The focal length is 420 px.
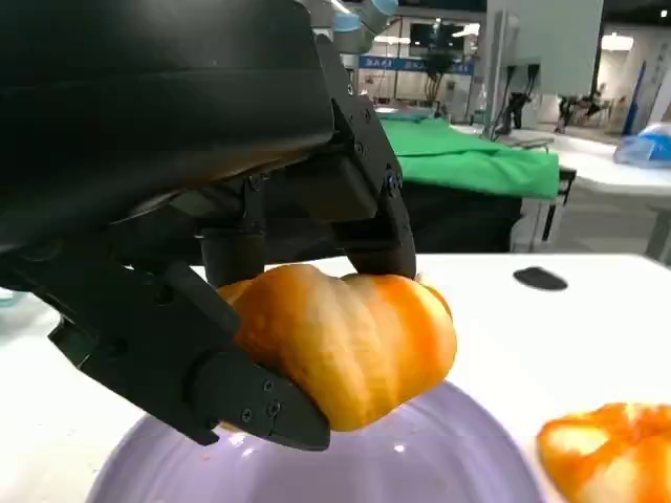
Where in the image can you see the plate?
[451, 452]

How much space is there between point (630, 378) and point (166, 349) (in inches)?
13.32

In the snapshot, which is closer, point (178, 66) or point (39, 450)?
point (178, 66)

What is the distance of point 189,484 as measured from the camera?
0.663ft

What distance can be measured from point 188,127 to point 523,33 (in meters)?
1.269

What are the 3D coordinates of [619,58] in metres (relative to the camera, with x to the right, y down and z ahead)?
(3.275, -2.310, 4.808)

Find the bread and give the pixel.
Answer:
(341, 335)

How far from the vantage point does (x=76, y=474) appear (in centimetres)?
20.6

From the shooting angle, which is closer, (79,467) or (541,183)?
(79,467)

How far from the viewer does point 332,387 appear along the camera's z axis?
0.108m

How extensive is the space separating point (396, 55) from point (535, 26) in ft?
12.462

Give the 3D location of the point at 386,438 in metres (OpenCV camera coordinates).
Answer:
(0.025, 0.105, 0.232)

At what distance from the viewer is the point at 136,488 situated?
0.189 metres

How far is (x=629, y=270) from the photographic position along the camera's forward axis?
0.501 metres

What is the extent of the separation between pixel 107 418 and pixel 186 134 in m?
0.240

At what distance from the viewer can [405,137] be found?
892mm

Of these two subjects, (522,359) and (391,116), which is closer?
(522,359)

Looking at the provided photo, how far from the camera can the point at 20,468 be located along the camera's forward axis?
0.678ft

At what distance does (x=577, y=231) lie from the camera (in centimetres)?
76.3
